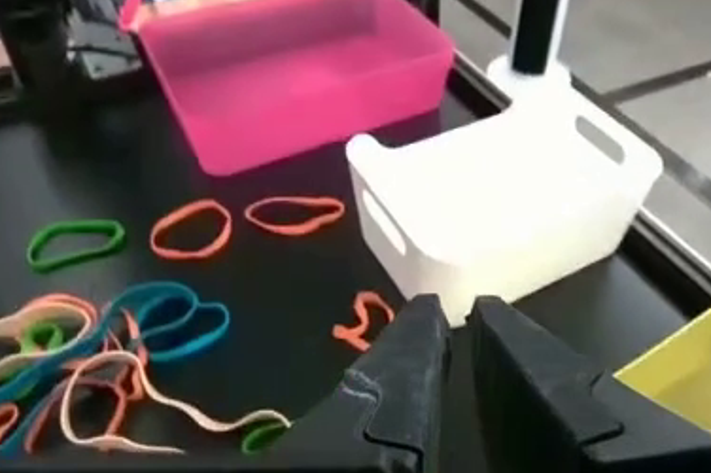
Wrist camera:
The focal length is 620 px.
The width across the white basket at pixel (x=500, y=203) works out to 8.1 in.
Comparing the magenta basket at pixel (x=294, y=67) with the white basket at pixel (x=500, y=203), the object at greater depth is the magenta basket.
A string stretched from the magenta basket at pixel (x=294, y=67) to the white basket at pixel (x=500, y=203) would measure 11.3 in.
